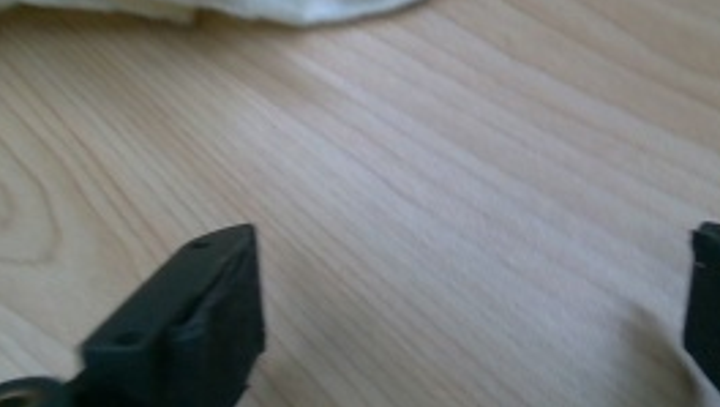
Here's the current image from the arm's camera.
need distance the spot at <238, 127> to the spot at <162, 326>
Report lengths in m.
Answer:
Around 0.076 metres, point to point.
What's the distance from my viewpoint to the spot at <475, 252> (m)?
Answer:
Its depth is about 0.114 metres.
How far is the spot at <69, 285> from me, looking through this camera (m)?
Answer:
The spot at <69, 285> sits about 0.119 metres away.
